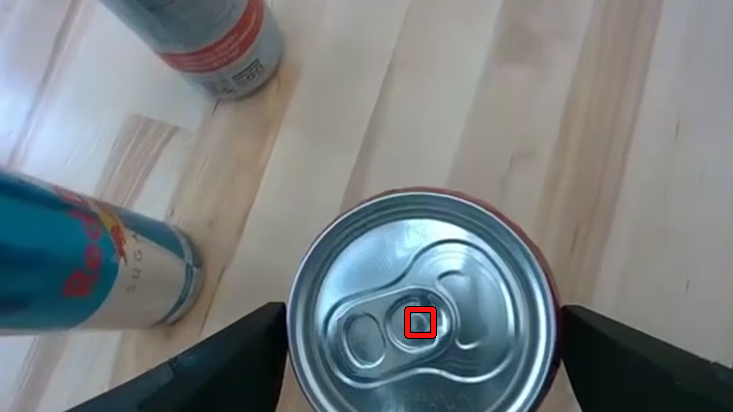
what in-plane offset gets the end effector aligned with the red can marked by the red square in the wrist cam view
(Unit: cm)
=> Left: 0.2cm; up: 0.6cm.
